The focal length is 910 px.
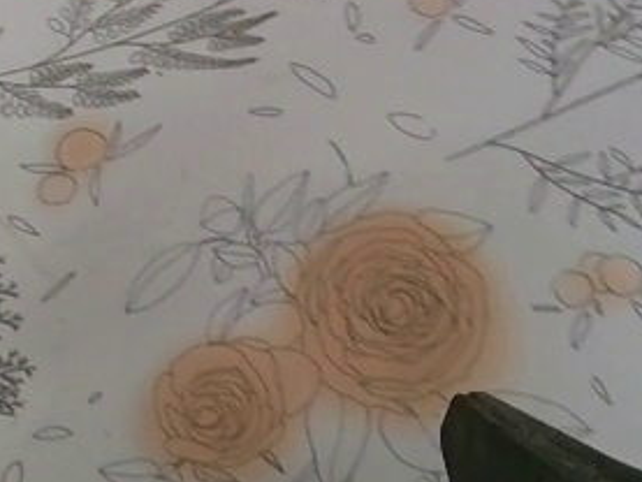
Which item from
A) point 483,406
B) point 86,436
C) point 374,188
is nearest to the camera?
point 483,406

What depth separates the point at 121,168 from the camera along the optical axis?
20.3 centimetres

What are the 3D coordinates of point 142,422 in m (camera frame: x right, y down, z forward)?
(-0.036, 0.037, 0.181)

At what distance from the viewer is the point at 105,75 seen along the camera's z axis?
212 mm

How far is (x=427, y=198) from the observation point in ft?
0.68

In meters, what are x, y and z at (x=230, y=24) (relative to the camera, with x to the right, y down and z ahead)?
(-0.022, -0.051, 0.220)

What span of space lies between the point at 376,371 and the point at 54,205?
79mm

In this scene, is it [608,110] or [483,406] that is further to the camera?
[608,110]

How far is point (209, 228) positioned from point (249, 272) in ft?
0.04

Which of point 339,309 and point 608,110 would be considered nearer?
point 339,309

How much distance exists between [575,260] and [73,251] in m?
0.11

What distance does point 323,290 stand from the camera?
7.71 inches

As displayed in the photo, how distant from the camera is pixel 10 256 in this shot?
0.19 meters

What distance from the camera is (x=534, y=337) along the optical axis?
196 mm

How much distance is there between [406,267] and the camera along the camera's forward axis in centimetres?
20.0

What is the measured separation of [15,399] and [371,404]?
0.07 meters

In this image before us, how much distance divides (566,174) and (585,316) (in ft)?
0.11

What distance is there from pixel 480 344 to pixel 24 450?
0.316 ft

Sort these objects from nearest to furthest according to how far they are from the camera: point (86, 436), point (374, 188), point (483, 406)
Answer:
point (483, 406)
point (86, 436)
point (374, 188)

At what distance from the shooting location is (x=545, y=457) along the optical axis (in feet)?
0.38

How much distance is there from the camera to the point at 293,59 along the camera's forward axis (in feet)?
0.71

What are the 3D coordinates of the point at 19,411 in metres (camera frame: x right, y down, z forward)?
(-0.062, 0.035, 0.180)

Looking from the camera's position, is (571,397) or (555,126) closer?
(571,397)
